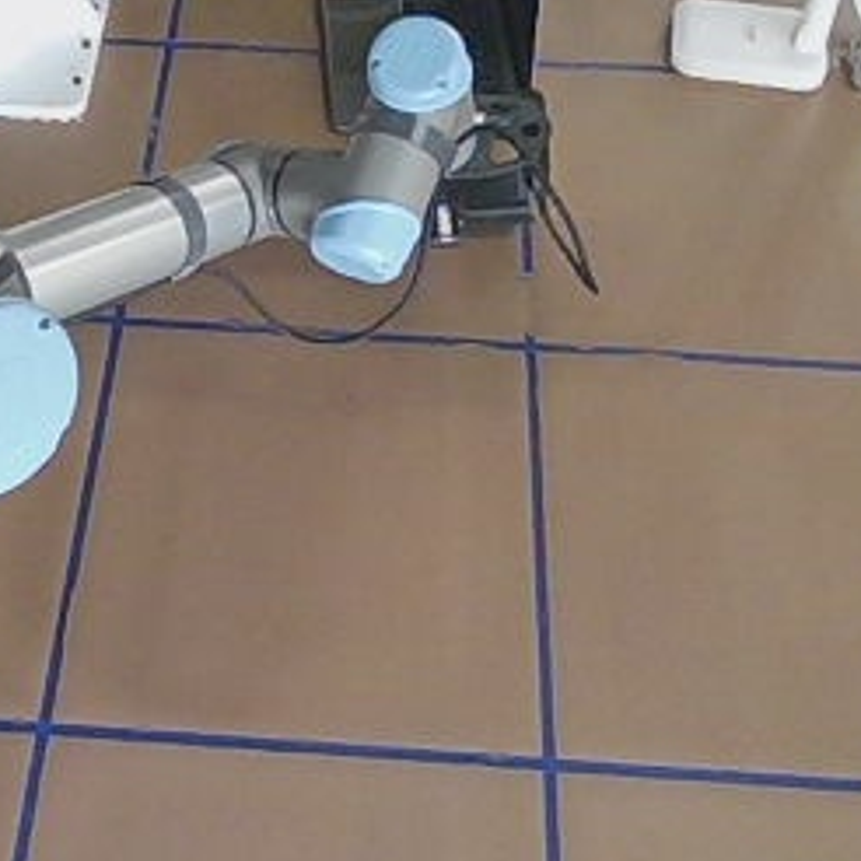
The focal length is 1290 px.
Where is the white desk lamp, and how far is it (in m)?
(719, 43), 1.451 m
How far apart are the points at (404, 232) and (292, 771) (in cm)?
42.5
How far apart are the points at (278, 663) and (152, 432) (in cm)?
25.2
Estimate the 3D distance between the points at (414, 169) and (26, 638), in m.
0.49
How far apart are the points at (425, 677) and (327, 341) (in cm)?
34.2
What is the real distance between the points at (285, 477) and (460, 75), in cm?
39.2
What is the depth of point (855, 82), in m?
1.43
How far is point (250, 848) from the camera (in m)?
0.97
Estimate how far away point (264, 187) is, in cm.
103.6
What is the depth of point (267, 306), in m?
1.26
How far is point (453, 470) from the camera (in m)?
1.16
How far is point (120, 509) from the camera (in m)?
1.14
